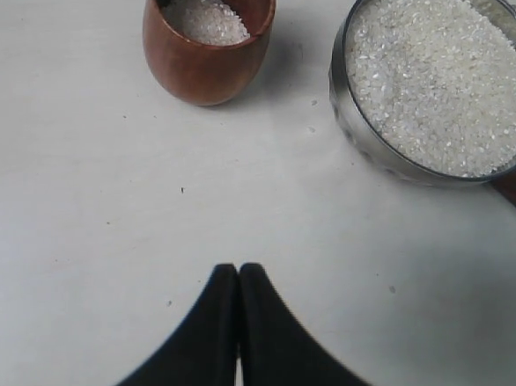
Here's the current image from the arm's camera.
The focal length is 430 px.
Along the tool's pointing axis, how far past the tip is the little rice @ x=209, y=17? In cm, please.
19.5
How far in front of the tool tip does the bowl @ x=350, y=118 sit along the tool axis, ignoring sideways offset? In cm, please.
15.1
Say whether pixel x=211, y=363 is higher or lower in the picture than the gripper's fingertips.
Lower
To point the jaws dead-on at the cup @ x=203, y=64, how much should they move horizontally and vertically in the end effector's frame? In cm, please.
left: 1.8, up: 4.9
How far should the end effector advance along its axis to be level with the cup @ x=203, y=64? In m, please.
0.139
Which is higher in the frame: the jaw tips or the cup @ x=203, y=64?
The cup @ x=203, y=64
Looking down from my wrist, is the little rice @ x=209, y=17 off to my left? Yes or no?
Yes
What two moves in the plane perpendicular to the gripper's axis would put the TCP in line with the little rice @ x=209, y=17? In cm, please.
left: 1.7, up: 7.3
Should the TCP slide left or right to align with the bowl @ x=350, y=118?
right
